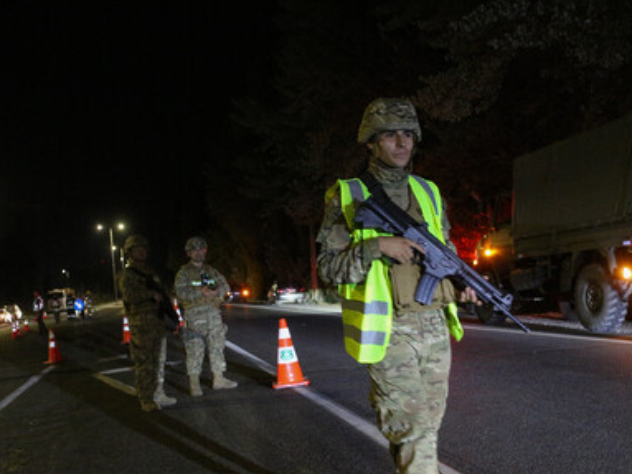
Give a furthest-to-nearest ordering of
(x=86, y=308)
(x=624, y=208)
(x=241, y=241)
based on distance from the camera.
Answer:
(x=241, y=241), (x=86, y=308), (x=624, y=208)

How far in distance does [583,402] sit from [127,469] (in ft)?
12.9

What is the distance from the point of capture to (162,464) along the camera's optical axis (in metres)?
5.03

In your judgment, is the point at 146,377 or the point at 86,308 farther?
the point at 86,308

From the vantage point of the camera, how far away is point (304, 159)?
3065cm

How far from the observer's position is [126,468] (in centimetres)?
504

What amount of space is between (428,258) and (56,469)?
3.76 meters

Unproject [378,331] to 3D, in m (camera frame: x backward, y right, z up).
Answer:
(-2.90, 0.29, -0.43)

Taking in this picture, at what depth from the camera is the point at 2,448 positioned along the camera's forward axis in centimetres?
620

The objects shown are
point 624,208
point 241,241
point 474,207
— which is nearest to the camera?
point 624,208

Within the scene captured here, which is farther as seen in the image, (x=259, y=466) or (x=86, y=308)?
(x=86, y=308)

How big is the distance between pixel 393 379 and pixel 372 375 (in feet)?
0.43

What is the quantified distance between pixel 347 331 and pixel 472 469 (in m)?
1.71

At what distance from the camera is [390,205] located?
3.00 metres

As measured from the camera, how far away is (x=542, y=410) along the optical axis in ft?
18.1

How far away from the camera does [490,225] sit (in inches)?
597

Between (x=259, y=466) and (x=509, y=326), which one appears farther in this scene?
(x=509, y=326)

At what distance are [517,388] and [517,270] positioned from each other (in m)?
7.32

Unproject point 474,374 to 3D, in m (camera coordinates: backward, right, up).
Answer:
(-7.50, 1.90, -1.64)

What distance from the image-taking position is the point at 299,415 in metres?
6.27

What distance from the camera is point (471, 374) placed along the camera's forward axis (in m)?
7.51

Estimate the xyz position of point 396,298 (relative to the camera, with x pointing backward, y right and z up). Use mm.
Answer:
(-3015, 386, -290)

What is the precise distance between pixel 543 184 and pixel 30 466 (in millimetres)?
10408
